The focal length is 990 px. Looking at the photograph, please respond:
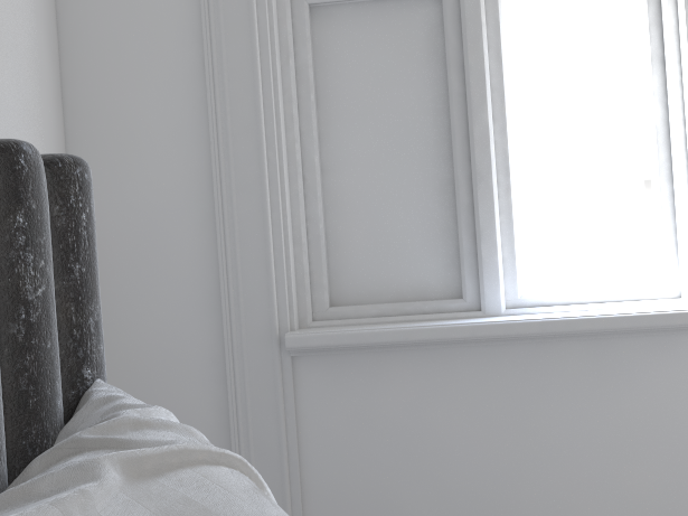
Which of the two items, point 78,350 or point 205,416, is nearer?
point 78,350

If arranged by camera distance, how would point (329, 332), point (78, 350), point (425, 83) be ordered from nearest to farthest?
1. point (78, 350)
2. point (329, 332)
3. point (425, 83)

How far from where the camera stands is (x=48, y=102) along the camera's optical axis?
2573 mm

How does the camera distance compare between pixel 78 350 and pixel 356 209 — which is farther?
pixel 356 209

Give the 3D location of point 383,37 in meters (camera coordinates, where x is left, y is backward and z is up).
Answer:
(-0.11, -2.75, 0.61)

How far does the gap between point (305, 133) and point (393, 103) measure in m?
0.26

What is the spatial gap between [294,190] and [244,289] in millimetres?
305

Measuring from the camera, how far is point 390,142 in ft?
9.03

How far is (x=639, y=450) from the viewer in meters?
2.55

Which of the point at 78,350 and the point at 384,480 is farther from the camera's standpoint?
the point at 384,480

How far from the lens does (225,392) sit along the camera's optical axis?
104 inches

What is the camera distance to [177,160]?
2647 mm

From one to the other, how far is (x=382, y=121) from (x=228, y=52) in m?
0.46

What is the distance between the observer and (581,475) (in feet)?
8.41

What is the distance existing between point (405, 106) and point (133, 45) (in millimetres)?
757

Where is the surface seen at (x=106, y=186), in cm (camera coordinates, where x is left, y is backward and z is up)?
(64, -266, 19)

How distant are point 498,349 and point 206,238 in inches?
32.3

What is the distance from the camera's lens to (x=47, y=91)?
2570 mm

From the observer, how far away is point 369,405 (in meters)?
2.61

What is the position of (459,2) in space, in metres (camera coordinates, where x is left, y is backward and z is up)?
(-0.31, -2.68, 0.68)

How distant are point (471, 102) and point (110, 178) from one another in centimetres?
99

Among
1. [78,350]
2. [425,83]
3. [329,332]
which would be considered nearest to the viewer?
[78,350]

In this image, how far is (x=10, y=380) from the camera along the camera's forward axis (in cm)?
107
